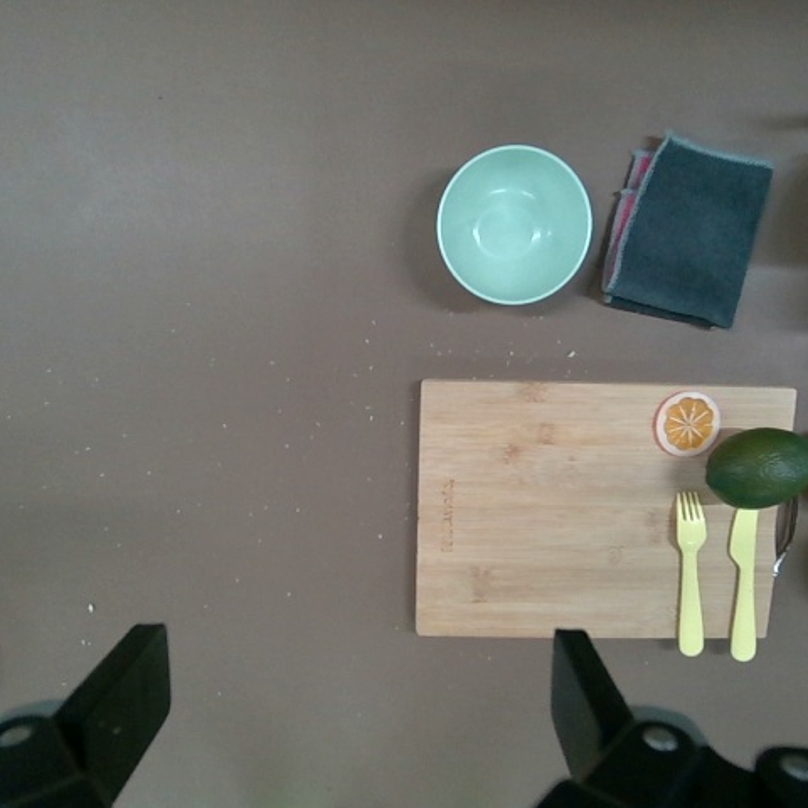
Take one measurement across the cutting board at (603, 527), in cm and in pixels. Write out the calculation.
True size ≈ 23.5 cm
Edges: (601, 636), (607, 384)
Apparent size = √((607 − 601)² + (636 − 384)²) = 252 px
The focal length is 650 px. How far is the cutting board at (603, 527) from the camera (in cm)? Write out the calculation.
Distance from the camera = focal length × true size ÷ apparent size = 650 × 23.5 ÷ 252 = 60.6 cm
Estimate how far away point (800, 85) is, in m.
0.534
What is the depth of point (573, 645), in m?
0.136
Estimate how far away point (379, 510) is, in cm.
59.5
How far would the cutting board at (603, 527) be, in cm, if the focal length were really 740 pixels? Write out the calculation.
Distance from the camera = focal length × true size ÷ apparent size = 740 × 23.5 ÷ 252 = 69.0 cm
